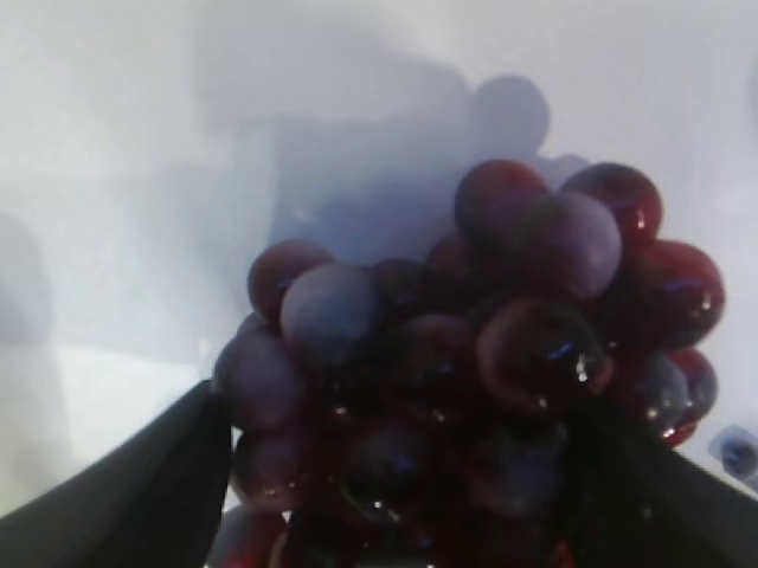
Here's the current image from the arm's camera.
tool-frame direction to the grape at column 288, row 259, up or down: up
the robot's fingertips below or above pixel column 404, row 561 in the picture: above
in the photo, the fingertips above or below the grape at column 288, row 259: below
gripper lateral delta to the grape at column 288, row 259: 2.0cm left
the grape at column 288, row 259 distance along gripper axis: 0.6cm
